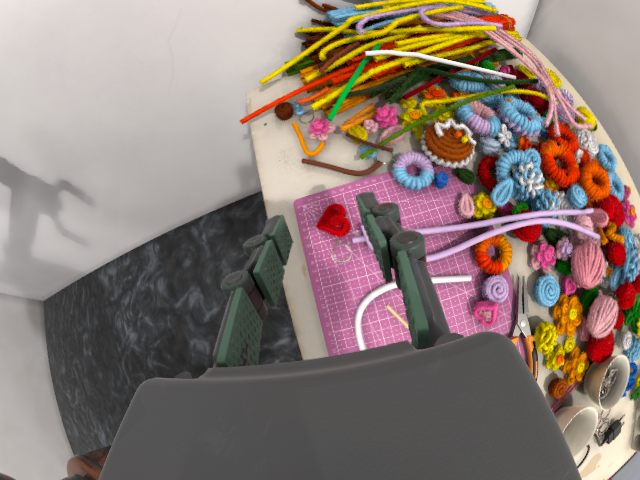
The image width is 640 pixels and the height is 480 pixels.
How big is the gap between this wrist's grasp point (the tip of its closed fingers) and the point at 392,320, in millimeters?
139

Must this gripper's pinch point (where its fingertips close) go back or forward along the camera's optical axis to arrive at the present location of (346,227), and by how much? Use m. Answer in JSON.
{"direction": "forward", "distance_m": 0.104}

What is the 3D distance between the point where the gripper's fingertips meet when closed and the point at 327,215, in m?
0.117

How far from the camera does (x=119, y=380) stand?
2.417 ft

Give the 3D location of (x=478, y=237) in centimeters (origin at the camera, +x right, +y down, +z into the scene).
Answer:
(16.5, -0.3, 23.3)

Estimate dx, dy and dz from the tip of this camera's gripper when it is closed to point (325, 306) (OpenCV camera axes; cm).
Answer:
(0.4, 7.6, 9.7)

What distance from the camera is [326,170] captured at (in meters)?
0.313

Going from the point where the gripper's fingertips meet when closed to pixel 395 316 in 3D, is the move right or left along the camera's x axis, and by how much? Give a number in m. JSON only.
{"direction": "right", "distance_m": 0.075}

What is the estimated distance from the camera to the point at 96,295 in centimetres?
87.1

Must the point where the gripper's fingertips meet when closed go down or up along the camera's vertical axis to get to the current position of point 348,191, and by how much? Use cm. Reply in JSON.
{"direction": "up", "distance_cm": 5.1}

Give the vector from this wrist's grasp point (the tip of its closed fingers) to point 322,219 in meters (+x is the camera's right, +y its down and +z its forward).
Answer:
(0.001, -0.017, 0.112)

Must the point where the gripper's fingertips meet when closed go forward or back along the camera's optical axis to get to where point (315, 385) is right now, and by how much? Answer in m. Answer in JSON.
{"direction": "back", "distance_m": 0.128}

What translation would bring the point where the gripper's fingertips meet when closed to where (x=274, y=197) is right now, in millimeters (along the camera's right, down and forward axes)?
(-60, -48, 148)

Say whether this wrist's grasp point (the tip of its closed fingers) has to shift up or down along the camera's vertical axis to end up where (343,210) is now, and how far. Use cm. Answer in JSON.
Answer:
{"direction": "up", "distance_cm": 2.7}

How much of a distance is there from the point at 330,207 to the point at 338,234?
0.032 metres

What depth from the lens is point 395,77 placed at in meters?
0.295

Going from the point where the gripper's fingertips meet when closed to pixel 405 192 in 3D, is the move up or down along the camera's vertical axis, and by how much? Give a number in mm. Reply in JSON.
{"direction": "up", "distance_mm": 49}

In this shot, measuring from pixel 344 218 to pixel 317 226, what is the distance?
3.1 cm

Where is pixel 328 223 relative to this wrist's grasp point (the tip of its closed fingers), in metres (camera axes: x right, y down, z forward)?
(0.007, -0.012, 0.110)

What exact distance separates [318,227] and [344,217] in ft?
0.100
